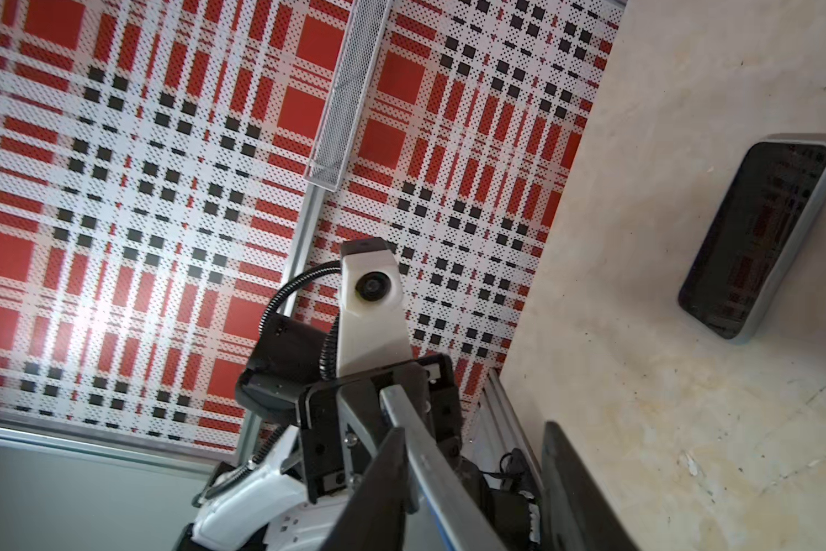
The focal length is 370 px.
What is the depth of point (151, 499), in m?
0.688
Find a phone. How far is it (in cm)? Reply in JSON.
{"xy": [788, 174], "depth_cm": 27.6}
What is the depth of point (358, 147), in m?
0.670
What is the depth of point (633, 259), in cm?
43.7
